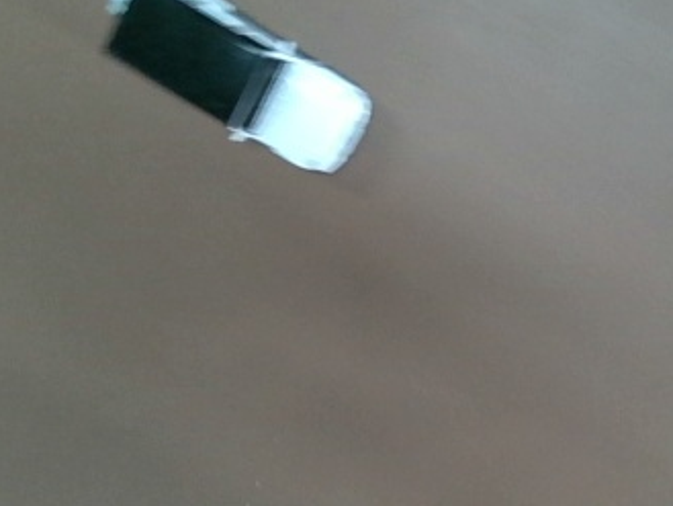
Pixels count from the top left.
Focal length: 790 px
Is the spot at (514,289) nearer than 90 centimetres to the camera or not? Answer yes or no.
Yes.
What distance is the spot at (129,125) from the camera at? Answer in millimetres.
464 millimetres.
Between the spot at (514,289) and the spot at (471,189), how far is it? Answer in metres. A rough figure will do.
0.06 metres.
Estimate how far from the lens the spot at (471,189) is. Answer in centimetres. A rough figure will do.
44 centimetres.
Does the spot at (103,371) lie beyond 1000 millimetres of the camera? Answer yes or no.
No.
